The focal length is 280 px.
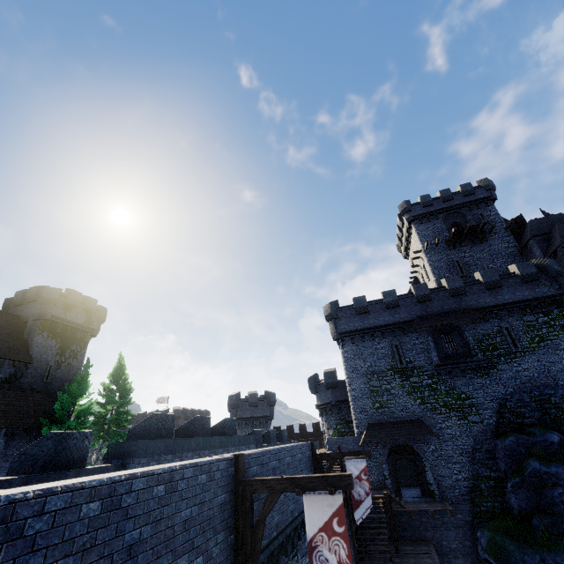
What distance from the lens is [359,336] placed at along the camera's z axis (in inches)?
1131

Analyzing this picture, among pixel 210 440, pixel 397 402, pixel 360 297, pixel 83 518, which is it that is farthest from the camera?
pixel 360 297

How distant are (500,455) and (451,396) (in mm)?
4898

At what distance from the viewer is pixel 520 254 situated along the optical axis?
32.2 m

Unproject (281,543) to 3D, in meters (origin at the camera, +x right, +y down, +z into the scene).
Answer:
(-0.02, 9.90, 10.68)

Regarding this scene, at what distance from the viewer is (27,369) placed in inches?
1113

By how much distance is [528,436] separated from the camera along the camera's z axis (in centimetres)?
1970

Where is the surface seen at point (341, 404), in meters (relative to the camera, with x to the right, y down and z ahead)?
(6.45, 13.24, 30.59)

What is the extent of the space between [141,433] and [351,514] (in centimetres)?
1338

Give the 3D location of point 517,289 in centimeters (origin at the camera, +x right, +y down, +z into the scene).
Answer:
(2142, 68, 2562)

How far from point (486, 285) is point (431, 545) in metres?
21.0

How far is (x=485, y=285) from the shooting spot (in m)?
26.3

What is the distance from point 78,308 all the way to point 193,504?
3589cm

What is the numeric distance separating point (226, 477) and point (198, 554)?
1.73 meters

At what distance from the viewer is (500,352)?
79.7ft

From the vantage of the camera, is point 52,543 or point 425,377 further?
point 425,377

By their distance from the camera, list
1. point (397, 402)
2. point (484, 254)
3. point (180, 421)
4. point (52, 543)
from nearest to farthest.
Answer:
1. point (52, 543)
2. point (397, 402)
3. point (484, 254)
4. point (180, 421)

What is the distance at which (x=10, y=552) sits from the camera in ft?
10.9

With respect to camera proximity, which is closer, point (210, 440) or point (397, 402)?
point (210, 440)

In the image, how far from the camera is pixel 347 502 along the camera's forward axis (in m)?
16.6

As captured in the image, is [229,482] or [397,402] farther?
[397,402]

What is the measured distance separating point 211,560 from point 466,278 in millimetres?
36081

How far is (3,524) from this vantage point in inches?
130
